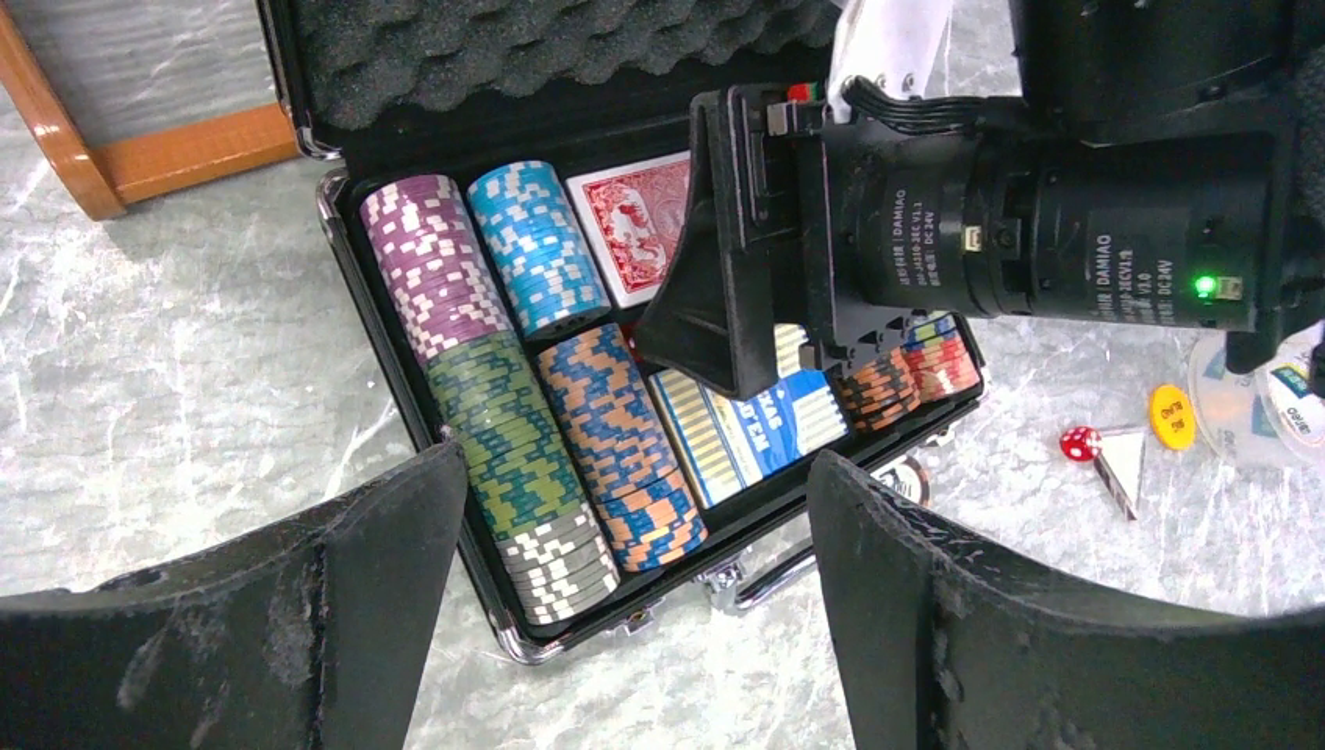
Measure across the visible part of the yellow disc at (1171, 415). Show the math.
Real span ≈ 5.1 cm
Edge pixels: (1171, 385), (1171, 450)
Span in the image = 450 − 385 = 65 px
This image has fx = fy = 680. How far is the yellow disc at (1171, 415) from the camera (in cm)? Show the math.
Depth = focal length × real span ÷ span in the image = 680 × 5.1 ÷ 65 = 53.4 cm
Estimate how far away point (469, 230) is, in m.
0.27
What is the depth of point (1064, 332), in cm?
47.3
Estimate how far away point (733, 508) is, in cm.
30.8
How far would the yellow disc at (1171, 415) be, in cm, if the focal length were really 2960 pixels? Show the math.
Depth = focal length × real span ÷ span in the image = 2960 × 5.1 ÷ 65 = 232.2 cm
